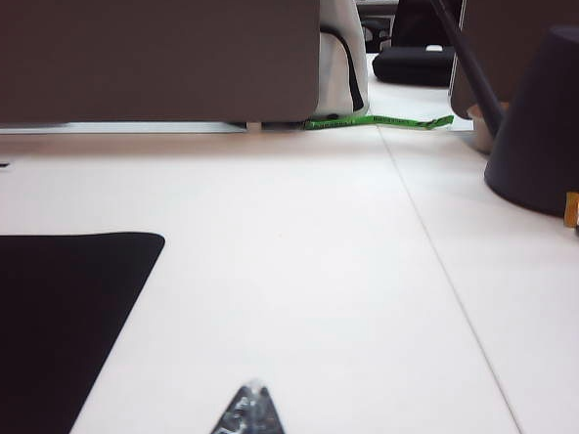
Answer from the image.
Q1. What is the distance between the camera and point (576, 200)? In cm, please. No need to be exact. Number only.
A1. 44

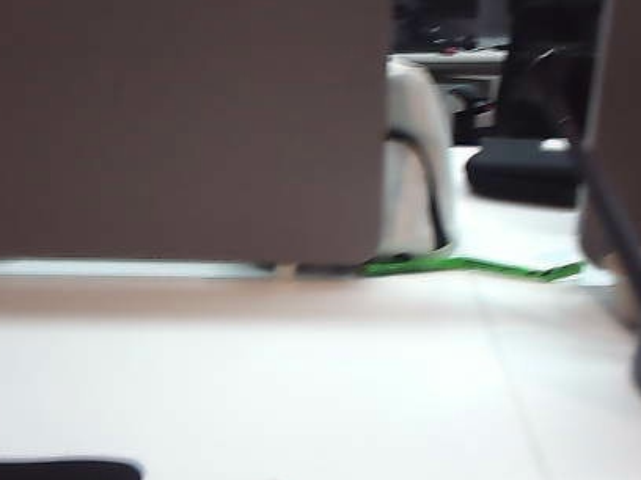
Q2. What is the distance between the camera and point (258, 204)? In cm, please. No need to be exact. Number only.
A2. 73

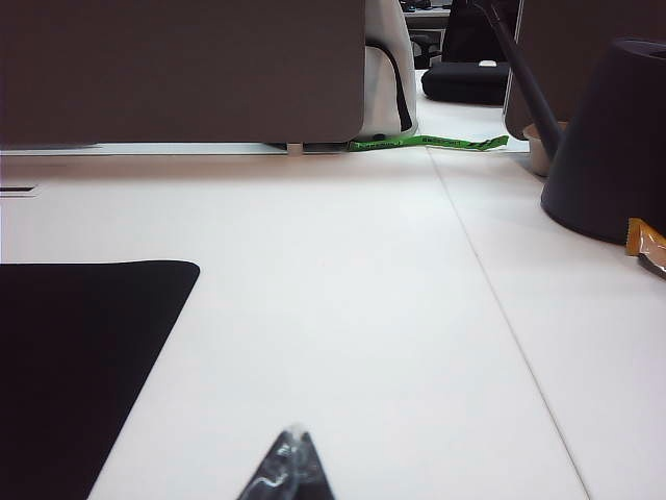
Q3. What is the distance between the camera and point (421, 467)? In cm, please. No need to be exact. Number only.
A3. 26

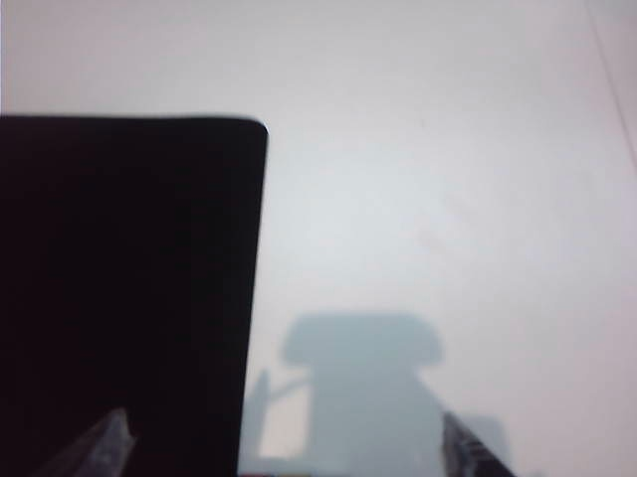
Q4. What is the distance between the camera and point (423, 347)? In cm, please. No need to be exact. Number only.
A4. 26

